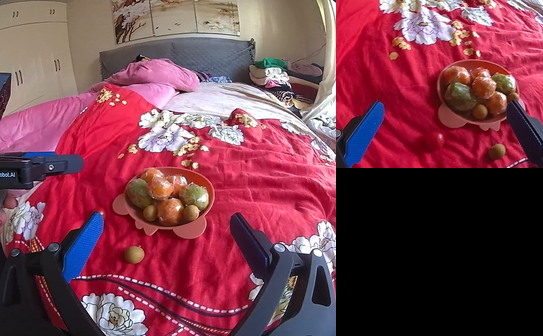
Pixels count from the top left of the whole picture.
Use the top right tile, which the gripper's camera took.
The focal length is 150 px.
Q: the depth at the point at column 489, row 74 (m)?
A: Roughly 0.270 m from the viewpoint.
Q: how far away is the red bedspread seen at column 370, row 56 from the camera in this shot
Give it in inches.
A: Depth: 10.7 in.
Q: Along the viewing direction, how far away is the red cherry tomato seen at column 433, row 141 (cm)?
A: Around 20.0 cm.
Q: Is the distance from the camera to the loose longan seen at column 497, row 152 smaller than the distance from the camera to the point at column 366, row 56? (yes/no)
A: yes
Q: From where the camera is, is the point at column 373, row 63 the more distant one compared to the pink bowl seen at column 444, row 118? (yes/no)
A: yes
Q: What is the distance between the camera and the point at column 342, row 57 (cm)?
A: 26.2 cm from the camera.
